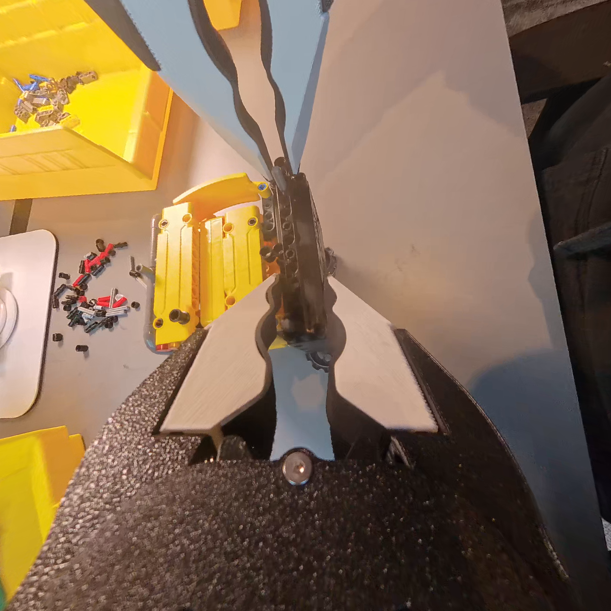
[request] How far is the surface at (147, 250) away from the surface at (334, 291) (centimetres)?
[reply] 26.9 cm
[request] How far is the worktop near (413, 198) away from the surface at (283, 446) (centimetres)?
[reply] 25.9 cm
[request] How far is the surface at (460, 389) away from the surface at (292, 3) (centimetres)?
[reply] 13.3 cm
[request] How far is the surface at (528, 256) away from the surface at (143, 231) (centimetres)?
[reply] 38.9 cm
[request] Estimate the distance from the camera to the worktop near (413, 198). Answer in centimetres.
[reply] 24.3 cm
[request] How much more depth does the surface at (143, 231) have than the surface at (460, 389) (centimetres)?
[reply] 22.7 cm
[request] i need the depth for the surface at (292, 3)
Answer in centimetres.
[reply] 8.4 cm
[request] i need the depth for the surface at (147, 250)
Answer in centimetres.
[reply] 29.5 cm
